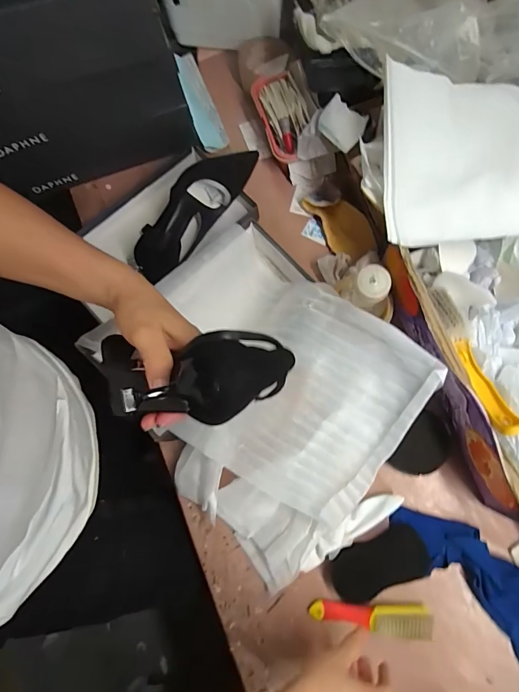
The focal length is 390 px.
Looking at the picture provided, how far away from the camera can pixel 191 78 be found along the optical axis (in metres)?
0.706

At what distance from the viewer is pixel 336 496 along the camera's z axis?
46.5 cm

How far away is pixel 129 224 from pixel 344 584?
24.48 inches

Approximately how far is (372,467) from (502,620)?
0.928 ft

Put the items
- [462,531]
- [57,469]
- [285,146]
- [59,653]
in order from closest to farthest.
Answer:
1. [57,469]
2. [462,531]
3. [285,146]
4. [59,653]

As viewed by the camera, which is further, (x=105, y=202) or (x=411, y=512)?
(x=105, y=202)

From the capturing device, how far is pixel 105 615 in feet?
1.772

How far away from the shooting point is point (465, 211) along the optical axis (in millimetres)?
462

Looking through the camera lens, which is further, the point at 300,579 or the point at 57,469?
the point at 300,579

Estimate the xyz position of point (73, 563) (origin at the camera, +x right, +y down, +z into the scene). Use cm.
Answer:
(-21.2, 25.3, 48.5)

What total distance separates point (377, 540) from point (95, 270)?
1.595ft

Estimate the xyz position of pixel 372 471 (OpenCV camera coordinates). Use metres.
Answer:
(0.136, 0.149, 0.457)

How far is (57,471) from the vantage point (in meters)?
0.419

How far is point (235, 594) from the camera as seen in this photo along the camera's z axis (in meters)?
0.543

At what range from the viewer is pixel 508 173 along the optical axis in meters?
0.469

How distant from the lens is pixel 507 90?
0.512m

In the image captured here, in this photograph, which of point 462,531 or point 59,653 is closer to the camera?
point 462,531

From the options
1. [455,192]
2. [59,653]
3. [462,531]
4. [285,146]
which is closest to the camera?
[455,192]

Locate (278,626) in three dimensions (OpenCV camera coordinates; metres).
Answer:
(0.030, 0.375, 0.531)

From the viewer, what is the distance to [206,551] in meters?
0.562

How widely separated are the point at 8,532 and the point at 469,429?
1.581 feet

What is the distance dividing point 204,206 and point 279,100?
21.5 cm

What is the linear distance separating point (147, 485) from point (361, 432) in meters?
0.349
